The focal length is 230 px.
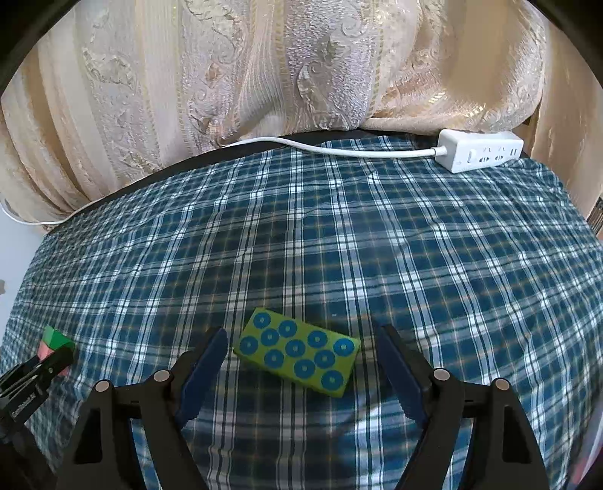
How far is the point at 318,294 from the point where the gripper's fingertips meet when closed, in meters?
0.03

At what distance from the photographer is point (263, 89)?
0.21 m

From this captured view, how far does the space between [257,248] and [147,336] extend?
0.11 meters

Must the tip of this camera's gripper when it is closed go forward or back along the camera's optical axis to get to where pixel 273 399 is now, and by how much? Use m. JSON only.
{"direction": "back", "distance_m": 0.022}

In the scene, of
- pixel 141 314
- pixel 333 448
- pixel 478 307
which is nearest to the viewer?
pixel 333 448

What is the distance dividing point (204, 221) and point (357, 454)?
219mm

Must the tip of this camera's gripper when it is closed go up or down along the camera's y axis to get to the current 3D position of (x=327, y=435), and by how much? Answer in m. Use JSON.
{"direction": "down", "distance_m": 0.047}

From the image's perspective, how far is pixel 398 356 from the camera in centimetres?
8.1

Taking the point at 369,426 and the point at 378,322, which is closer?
the point at 369,426

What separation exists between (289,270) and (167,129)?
0.30 metres

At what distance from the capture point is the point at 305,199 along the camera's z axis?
0.20 m

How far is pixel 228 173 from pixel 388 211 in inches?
7.57

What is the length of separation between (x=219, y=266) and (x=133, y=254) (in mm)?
119

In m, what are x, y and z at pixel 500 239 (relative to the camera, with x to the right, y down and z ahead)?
(0.167, -0.022, 0.143)

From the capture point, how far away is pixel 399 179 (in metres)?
0.21

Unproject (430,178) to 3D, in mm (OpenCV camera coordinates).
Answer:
(133, -91, 205)

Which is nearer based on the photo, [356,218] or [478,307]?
[478,307]

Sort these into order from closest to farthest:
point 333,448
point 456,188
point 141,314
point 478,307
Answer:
1. point 333,448
2. point 478,307
3. point 141,314
4. point 456,188

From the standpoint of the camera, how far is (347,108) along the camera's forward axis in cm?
22.3

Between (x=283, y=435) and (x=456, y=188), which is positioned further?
(x=456, y=188)

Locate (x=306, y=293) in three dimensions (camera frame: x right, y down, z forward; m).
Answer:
(0.002, 0.017, 0.145)

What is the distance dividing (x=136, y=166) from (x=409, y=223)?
1.409 feet

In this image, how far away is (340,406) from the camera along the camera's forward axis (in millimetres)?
100

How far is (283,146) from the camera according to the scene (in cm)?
27.8

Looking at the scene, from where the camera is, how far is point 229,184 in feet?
0.79

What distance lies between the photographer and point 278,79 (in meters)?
0.20

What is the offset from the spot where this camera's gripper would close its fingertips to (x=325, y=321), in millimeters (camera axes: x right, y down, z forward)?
(12, -4, 2)
